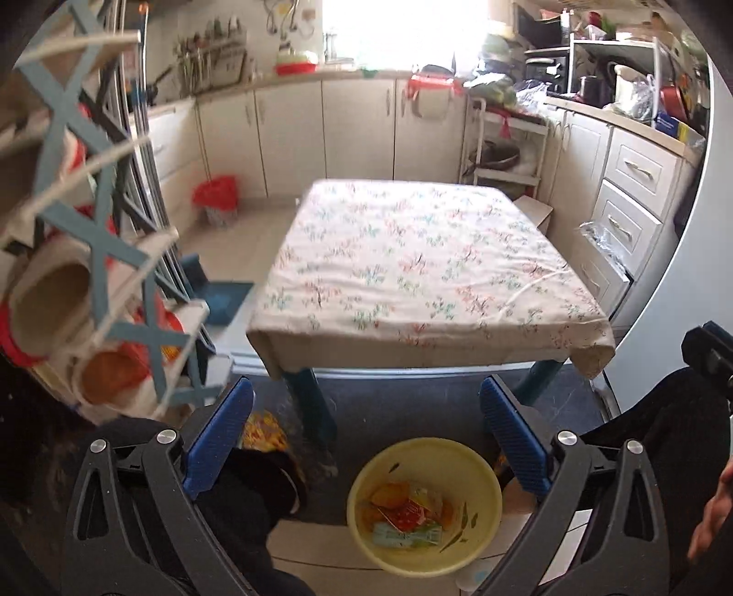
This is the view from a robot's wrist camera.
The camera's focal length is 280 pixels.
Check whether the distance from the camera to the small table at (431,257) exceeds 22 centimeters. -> Yep.
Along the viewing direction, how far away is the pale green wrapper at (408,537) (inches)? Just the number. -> 14.6
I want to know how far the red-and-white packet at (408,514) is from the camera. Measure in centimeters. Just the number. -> 40.2
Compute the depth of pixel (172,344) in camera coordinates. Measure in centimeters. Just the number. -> 35.8
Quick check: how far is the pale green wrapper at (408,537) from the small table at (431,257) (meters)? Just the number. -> 0.500
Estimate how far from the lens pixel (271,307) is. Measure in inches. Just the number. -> 13.1
